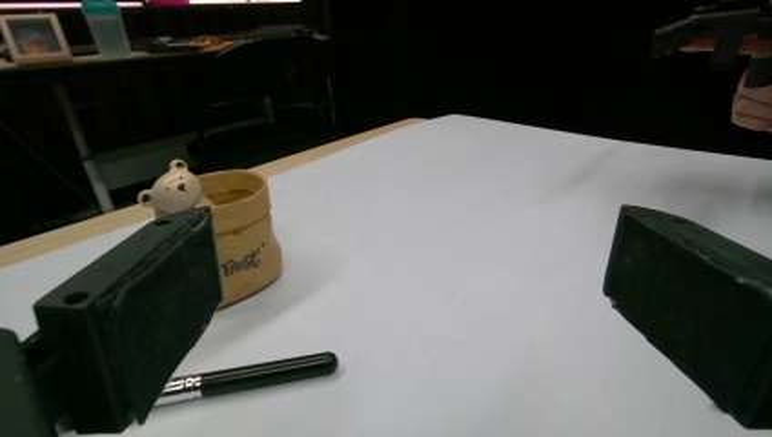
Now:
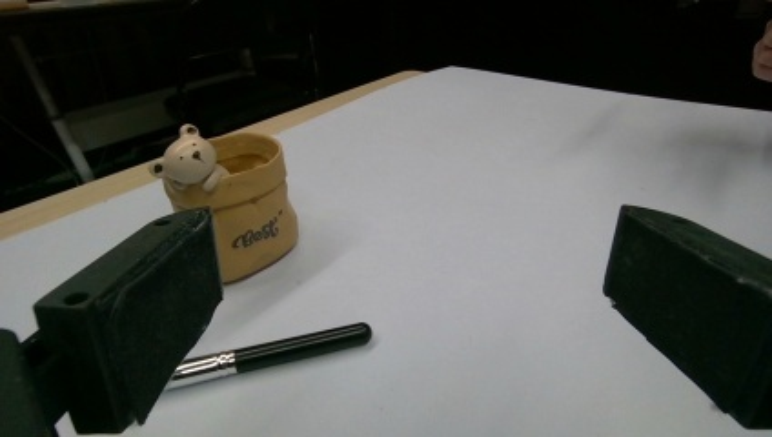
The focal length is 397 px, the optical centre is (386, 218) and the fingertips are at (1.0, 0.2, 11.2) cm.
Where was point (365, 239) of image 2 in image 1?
[348, 272]
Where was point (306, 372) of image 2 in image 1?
[269, 399]
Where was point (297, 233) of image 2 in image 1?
[281, 267]
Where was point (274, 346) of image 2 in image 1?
[239, 372]
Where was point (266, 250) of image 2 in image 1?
[247, 280]
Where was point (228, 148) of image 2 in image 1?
[220, 184]
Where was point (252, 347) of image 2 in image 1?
[218, 371]
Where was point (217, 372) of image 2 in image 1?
[183, 395]
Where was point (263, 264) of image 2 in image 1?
[243, 294]
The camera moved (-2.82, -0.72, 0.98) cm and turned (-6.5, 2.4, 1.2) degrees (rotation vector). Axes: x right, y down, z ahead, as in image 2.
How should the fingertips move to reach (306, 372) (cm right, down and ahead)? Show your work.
In image 1: (269, 399)
Lens distortion: small
With the camera's turn undone = (269, 399) rotated by (6.5, -2.4, -1.2) degrees = (260, 351)
Disparity in x = 260 - 306 = -46 px
Pixels from centre = 260 - 386 = -126 px
Depth = (focal length × move right - pixels from centre × move ahead) / disparity = (397 × (-2.82) - (-126) × 0.98) / (-46) = (-1119.54 - (-123.48)) / (-46) = -996.06 / (-46) = 21.7 cm
Right of the camera = (x - centre x) × depth / focal length = (306 - 386) × 21.7 / 397 = -4.4 cm
Down from the camera = (y - centre y) × depth / focal length = (372 - 218) × 21.7 / 397 = 8.4 cm
From the fingertips = (right, down, depth) - fingertips = (-4.4, 8.4, 21.7) - (1.0, 0.2, 11.2) = (-5.4, 8.2, 10.5) cm
Is that point where the fingertips would close? no
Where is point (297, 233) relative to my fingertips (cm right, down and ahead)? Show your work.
In image 1: (281, 267)
Lens distortion: small
With the camera's turn undone = (281, 267) rotated by (6.5, -2.4, -1.2) degrees = (264, 224)
Disparity in x = 264 - 297 = -33 px
Pixels from centre = 264 - 386 = -122 px
Depth = (focal length × move right - pixels from centre × move ahead) / disparity = (397 × (-2.82) - (-122) × 0.98) / (-33) = (-1119.54 - (-119.56)) / (-33) = -999.98 / (-33) = 30.3 cm
Right of the camera = (x - centre x) × depth / focal length = (297 - 386) × 30.3 / 397 = -6.8 cm
Down from the camera = (y - centre y) × depth / focal length = (233 - 218) × 30.3 / 397 = 1.1 cm
From the fingertips = (right, down, depth) - fingertips = (-6.8, 1.1, 30.3) - (1.0, 0.2, 11.2) = (-7.8, 0.9, 19.1) cm
Is that point where the fingertips would close? no
